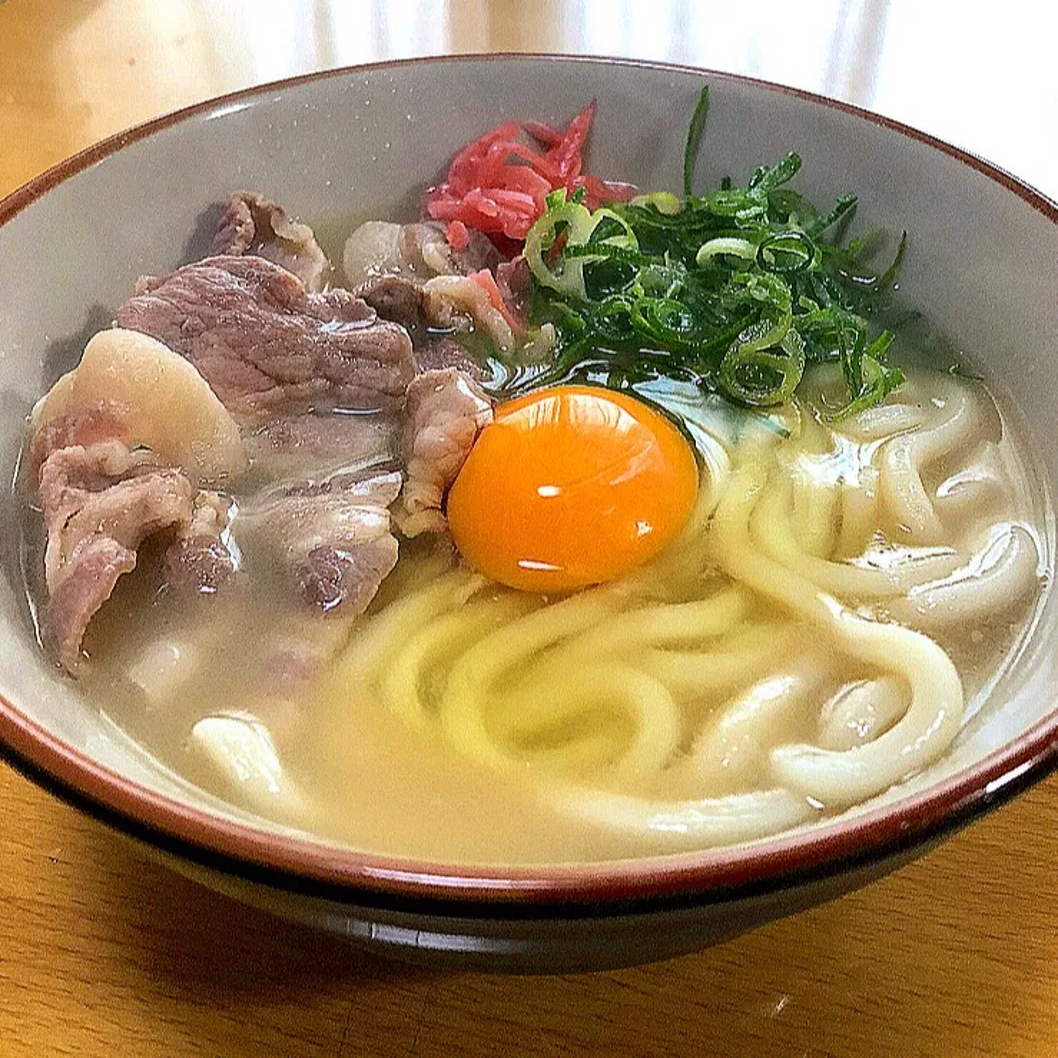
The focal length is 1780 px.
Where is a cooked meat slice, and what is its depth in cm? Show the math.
Position in the image: (272, 340)
Endpoints: (126, 302), (410, 377)
Size in the image = √((410 - 126)² + (377 - 302)²) = 294 px
Real size ≈ 4.9 cm
Distance from the camera = focal length · real size / size in the image = 1780 · 4.9 / 294 = 29.7 cm
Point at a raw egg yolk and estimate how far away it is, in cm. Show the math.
Position in the image: (571, 488)
Endpoints: (451, 529), (692, 451)
Size in the image = √((692 - 451)² + (529 - 451)²) = 253 px
Real size ≈ 4.0 cm
Distance from the camera = focal length · real size / size in the image = 1780 · 4.0 / 253 = 28.1 cm
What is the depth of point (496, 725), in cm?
25.8
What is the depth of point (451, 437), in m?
0.28
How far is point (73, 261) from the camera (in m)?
0.30
